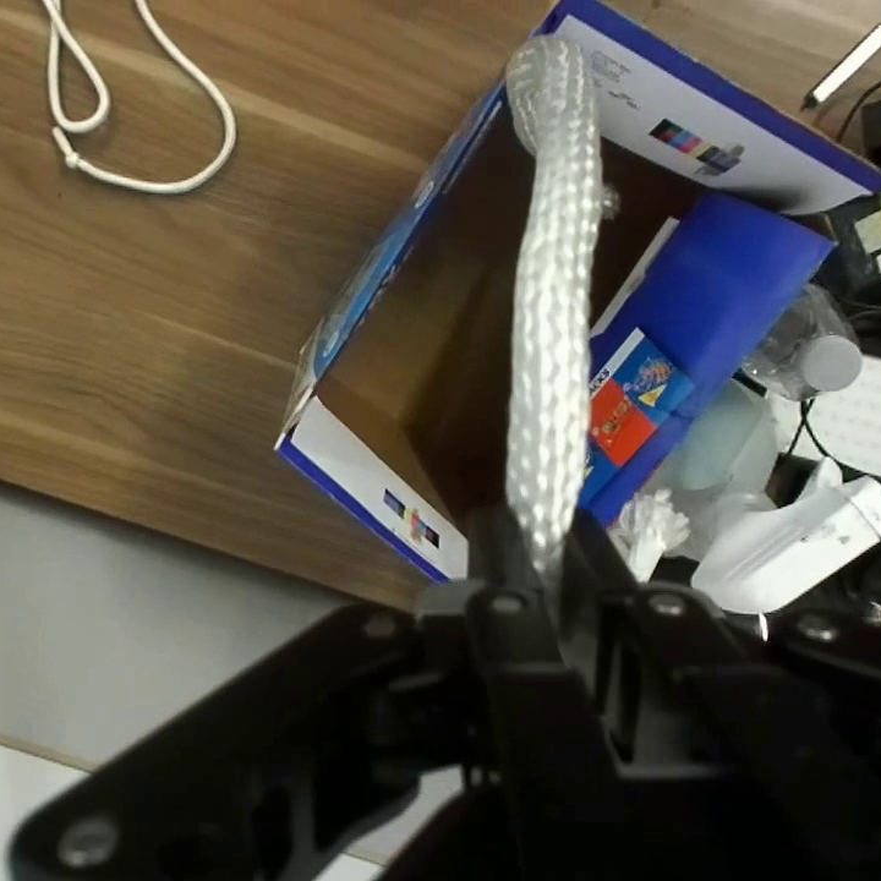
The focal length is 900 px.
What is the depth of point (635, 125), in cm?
40.9
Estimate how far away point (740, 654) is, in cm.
11.6
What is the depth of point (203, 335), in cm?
65.5
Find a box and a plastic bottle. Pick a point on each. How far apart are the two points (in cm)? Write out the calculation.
Box: pixel (394, 426), depth: about 65.5 cm
Plastic bottle: pixel (806, 359), depth: about 44.8 cm
Gap across the image: about 20.3 cm
Depth gap = 65.5 - 44.8 = 20.7 cm
Distance = sqrt(gap across the image^2 + depth gap^2) = sqrt(20.3^2 + 20.7^2) = 29.0 cm
